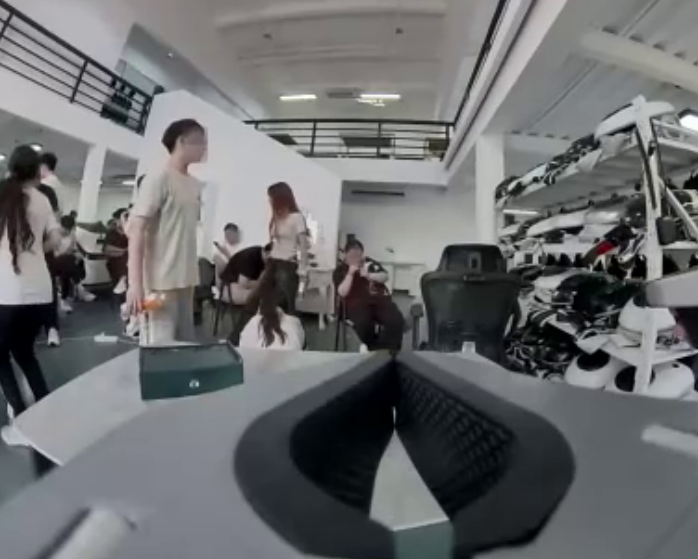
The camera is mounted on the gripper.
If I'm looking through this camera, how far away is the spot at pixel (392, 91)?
About 7.20 m
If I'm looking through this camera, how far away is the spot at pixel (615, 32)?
About 0.90 m
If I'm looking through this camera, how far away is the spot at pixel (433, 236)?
About 5.69 m
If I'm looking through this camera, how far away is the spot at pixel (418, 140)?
About 5.24 m
